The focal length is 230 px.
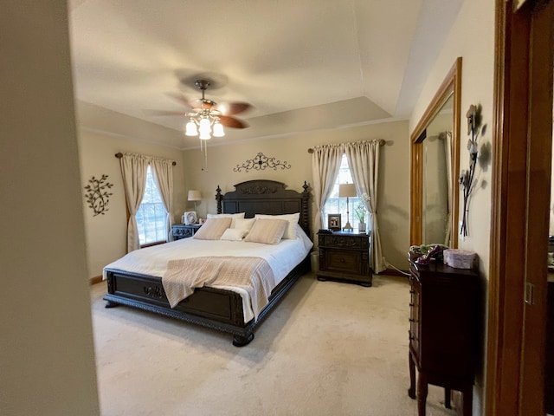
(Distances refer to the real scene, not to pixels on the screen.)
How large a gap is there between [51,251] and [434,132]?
3.49 metres

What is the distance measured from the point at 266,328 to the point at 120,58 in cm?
298

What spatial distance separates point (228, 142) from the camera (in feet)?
16.2

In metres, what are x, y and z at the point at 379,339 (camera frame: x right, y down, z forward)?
(0.97, 1.24, 2.23)

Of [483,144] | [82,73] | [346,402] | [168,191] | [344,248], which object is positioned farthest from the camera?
[168,191]

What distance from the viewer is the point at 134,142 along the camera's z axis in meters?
4.49

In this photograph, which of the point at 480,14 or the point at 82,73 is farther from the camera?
the point at 82,73

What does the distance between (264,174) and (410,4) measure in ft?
11.4

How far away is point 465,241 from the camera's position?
4.66 feet

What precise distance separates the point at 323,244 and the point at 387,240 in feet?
3.66

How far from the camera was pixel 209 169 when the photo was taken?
5.27 m

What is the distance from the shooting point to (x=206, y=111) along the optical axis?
2.66 m

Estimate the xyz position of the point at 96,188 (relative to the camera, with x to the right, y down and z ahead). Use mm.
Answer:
(-2995, -323, 3898)

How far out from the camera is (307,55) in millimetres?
2217

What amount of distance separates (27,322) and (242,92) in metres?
2.98

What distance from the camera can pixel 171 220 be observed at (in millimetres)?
5168

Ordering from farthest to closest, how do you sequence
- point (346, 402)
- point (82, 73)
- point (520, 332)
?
point (82, 73) → point (346, 402) → point (520, 332)

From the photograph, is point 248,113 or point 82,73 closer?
point 82,73

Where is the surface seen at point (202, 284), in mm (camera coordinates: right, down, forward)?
(-733, 759, 2328)

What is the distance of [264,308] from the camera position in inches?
98.3

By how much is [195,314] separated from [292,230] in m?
1.91

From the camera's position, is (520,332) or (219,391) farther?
(219,391)

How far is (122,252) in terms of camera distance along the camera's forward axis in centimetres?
432
